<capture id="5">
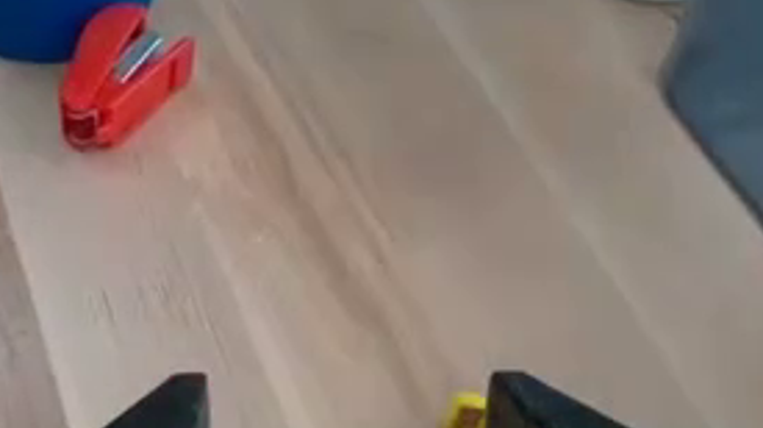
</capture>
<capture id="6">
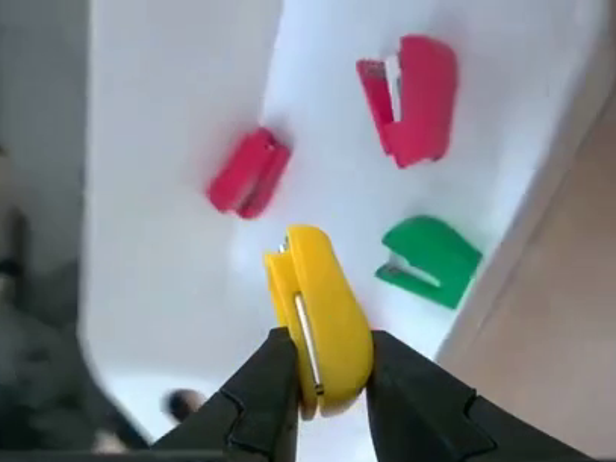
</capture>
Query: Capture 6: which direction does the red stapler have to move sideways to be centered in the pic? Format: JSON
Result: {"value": "left"}
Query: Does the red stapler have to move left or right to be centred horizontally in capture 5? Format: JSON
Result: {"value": "right"}
